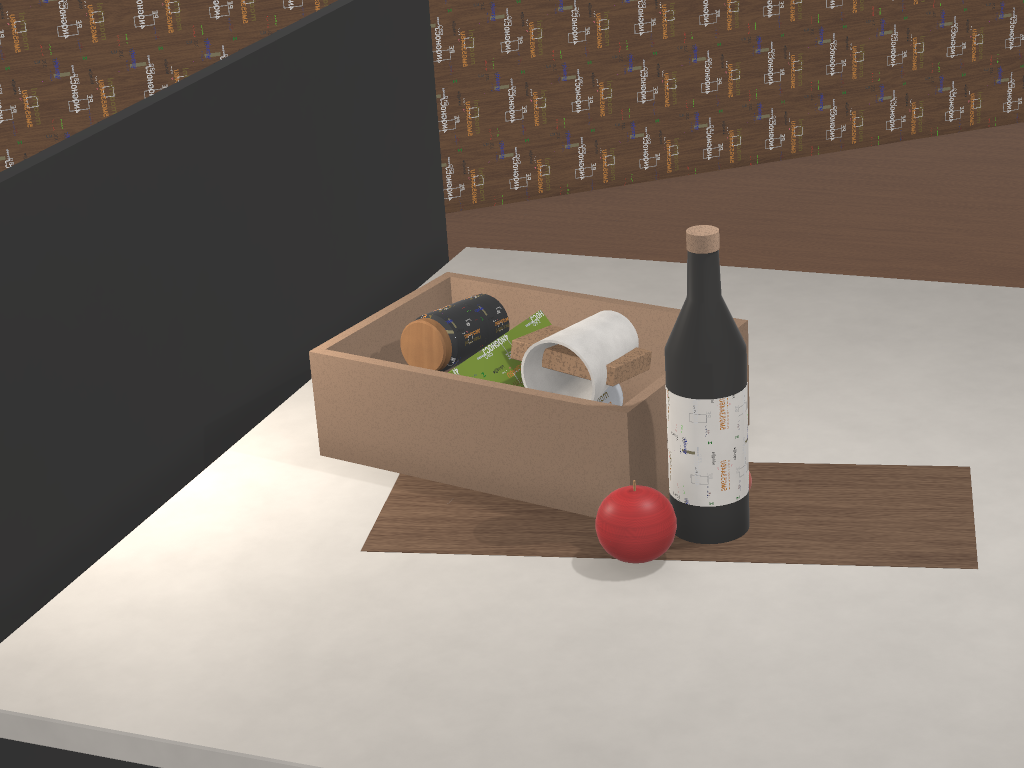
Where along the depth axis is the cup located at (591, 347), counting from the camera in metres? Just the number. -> 2.00
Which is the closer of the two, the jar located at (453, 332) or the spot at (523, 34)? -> jar located at (453, 332)
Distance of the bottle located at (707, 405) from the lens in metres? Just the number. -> 1.84
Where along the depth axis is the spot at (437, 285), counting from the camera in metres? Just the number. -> 2.25
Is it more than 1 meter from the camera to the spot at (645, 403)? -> Yes
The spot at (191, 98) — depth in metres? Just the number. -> 2.09
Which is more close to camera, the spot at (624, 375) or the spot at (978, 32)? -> spot at (624, 375)
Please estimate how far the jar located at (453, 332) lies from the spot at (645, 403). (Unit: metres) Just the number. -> 0.28
